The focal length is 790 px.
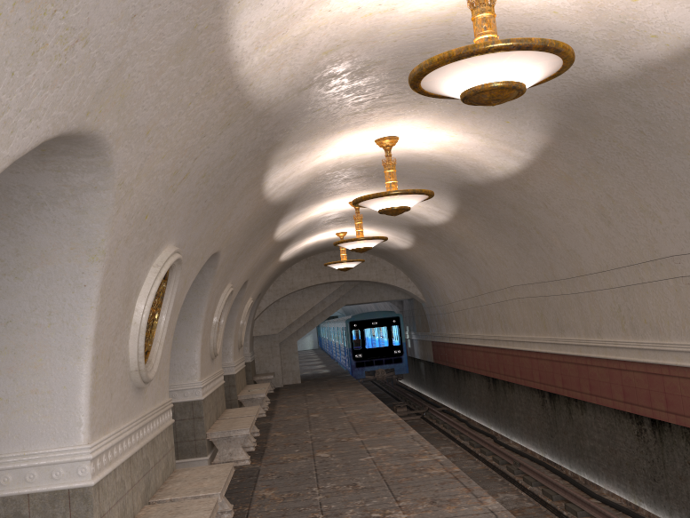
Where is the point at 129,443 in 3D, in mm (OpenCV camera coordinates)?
(-1686, 1443, 6210)

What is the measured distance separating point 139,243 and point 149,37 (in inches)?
90.1

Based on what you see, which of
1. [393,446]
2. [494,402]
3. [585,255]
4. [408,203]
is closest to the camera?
[408,203]

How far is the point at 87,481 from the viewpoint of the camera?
5.05 meters

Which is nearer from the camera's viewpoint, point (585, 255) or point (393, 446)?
point (585, 255)

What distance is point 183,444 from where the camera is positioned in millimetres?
10963

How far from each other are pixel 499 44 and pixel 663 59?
7.38 feet

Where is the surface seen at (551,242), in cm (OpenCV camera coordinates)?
(298, -24, 1134)

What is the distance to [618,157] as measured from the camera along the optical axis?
786 cm

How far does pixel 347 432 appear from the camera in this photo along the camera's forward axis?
13288mm

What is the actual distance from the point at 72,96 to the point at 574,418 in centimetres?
1104

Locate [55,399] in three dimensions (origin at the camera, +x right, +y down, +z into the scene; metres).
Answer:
(-1.86, 0.90, 5.09)

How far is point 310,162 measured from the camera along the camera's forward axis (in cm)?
960

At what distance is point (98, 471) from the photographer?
5.24 metres

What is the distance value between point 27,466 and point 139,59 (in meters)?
2.82

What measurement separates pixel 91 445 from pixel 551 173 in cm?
633

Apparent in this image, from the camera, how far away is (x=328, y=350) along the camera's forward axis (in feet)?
160

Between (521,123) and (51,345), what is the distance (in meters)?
5.38

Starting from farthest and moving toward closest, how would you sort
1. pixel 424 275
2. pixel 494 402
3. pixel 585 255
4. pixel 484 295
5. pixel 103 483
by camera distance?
pixel 424 275 > pixel 494 402 > pixel 484 295 > pixel 585 255 > pixel 103 483

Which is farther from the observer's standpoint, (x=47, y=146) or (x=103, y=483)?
(x=103, y=483)

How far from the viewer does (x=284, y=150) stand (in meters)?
8.17

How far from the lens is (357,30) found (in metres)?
5.64

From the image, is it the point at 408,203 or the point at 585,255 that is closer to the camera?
the point at 408,203
